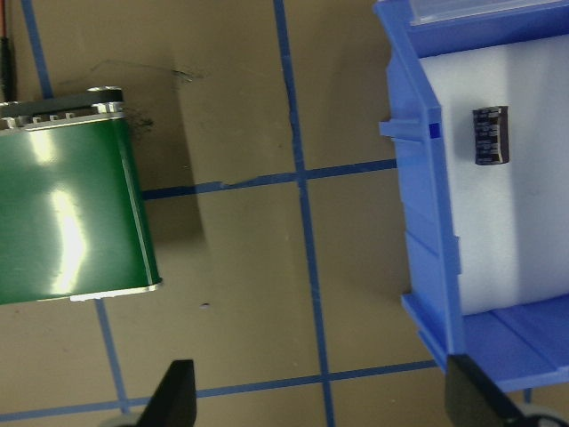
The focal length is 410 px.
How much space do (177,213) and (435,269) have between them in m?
0.26

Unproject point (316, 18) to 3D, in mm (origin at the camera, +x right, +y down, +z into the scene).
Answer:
(25, -186, 397)

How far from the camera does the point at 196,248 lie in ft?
1.45

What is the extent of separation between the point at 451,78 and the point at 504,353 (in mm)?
267

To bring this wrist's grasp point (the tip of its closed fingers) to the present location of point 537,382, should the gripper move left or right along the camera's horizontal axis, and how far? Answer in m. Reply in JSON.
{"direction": "right", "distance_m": 0.201}

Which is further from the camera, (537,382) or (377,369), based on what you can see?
(377,369)

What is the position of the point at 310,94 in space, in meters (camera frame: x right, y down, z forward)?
(0.021, -0.116, 0.412)

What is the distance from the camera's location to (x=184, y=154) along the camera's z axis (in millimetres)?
420

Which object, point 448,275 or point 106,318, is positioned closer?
point 448,275

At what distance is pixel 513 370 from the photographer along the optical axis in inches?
14.11

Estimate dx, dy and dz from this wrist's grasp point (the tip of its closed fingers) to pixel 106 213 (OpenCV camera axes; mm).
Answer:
(-172, -58, 201)

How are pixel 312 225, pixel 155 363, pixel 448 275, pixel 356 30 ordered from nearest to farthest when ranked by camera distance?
pixel 448 275 < pixel 356 30 < pixel 312 225 < pixel 155 363

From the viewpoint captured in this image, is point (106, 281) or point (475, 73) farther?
point (475, 73)

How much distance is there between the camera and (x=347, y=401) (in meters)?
0.49

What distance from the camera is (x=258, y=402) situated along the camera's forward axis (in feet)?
1.60

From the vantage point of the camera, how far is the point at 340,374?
1.582ft

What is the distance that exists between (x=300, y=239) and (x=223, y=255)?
85 millimetres

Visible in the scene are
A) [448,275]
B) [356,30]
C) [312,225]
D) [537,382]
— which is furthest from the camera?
[312,225]

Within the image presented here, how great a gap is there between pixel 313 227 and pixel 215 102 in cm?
16.3

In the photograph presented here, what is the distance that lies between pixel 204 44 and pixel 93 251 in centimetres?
22.0

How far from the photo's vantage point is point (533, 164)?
1.382 feet

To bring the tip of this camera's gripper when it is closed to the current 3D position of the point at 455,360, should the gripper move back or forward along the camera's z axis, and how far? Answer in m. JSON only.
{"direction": "back", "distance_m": 0.021}

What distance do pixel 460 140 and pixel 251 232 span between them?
23.6 cm

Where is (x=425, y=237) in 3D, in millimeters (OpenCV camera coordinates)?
(123, 24, 374)

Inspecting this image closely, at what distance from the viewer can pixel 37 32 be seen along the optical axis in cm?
39.2

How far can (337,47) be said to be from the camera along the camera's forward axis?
40.3 cm

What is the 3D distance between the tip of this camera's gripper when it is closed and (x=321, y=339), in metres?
0.33
